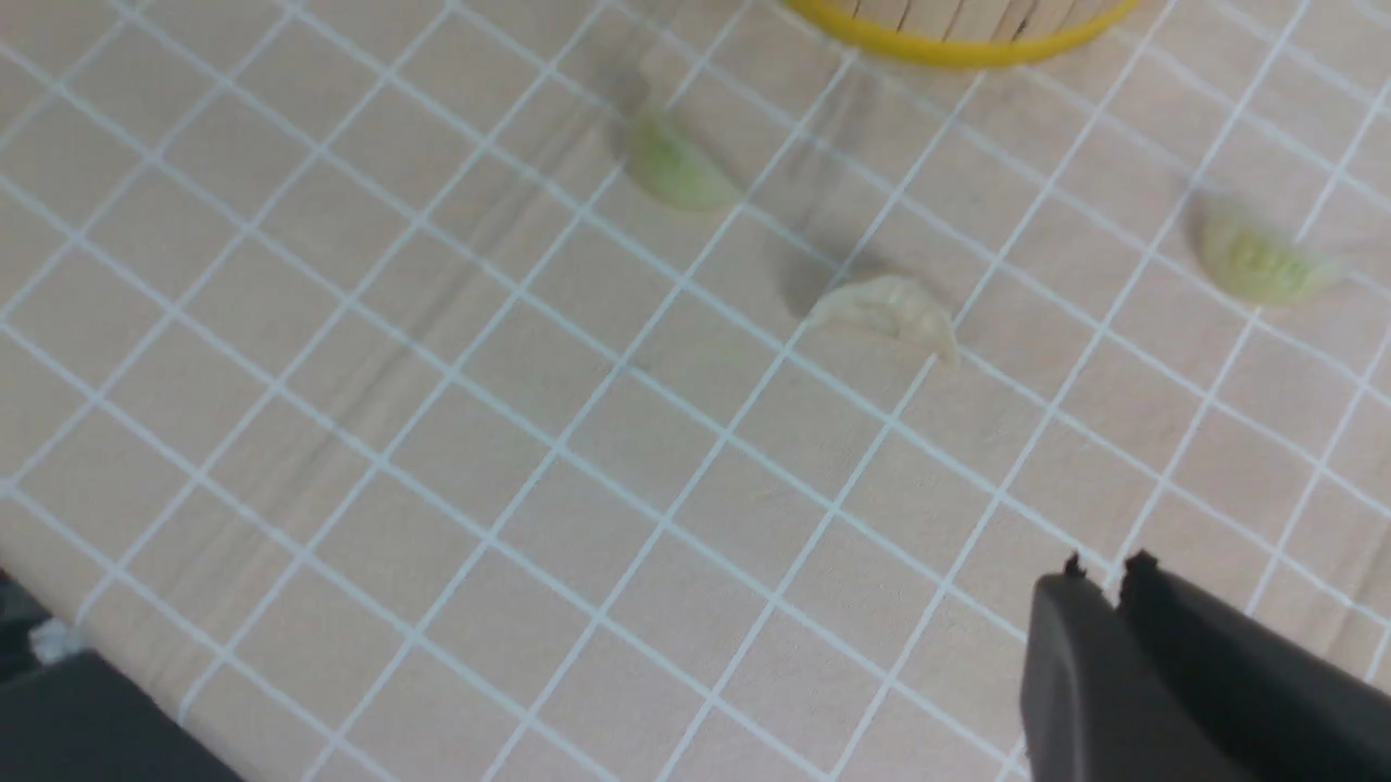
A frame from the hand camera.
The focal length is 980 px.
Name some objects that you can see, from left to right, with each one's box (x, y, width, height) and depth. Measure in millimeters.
green vegetable piece: [626, 106, 115, 106]; 397 mm
white curved food piece: [806, 275, 152, 92]; 364 mm
green vegetable piece: [1198, 197, 145, 109]; 382 mm

